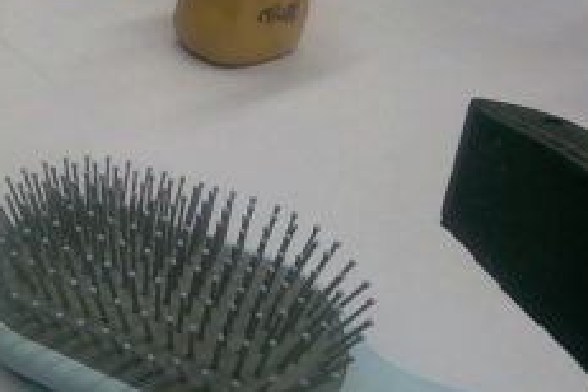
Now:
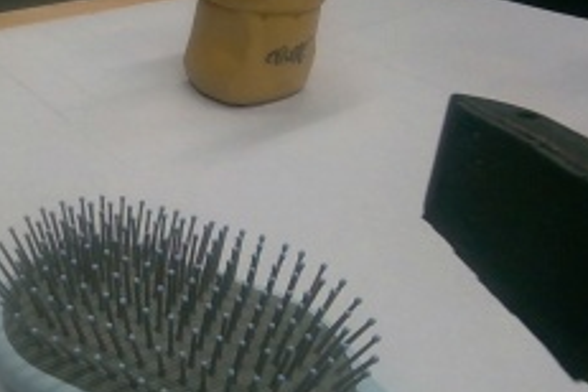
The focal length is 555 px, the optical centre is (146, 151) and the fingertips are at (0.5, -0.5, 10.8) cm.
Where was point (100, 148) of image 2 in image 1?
[86, 109]
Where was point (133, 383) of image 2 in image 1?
[119, 348]
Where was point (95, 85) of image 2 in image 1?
[82, 45]
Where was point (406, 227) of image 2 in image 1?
[400, 190]
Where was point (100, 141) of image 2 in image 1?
[86, 101]
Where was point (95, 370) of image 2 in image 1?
[79, 335]
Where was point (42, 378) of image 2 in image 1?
[24, 344]
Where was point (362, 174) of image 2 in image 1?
[356, 136]
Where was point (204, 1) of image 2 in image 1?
out of view
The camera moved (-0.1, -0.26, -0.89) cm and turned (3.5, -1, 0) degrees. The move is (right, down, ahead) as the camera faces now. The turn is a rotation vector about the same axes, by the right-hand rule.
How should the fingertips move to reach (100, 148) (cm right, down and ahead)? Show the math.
In image 1: (86, 109)
Lens distortion: small
Without the rotation = (86, 109) rotated by (-3.5, 1, 0) degrees = (96, 143)
Parallax in y = 143 - 148 = -5 px, too small to triangulate
Depth by eye ≈ 29.4 cm
Right of the camera = (x - centre x) · depth / focal length = (100 - 146) · 29.4 / 555 = -2.4 cm
Down from the camera = (y - centre y) · depth / focal length = (148 - 151) · 29.4 / 555 = -0.2 cm
Offset = (right, down, depth) - fingertips = (-2.4, -0.2, 29.4) - (0.5, -0.5, 10.8) = (-2.9, 0.3, 18.6) cm
Between the fingers? no
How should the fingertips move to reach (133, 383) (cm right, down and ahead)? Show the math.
In image 1: (119, 348)
Lens distortion: small
Without the rotation = (119, 348) rotated by (-3.5, 1, 0) degrees = (128, 387)
Parallax in x = 128 - 133 = -5 px, too small to triangulate
Depth by eye ≈ 14.4 cm
Right of the camera = (x - centre x) · depth / focal length = (133 - 146) · 14.4 / 555 = -0.3 cm
Down from the camera = (y - centre y) · depth / focal length = (383 - 151) · 14.4 / 555 = 6.0 cm
Offset = (right, down, depth) - fingertips = (-0.3, 6.0, 14.4) - (0.5, -0.5, 10.8) = (-0.8, 6.5, 3.6) cm
Between the fingers? no
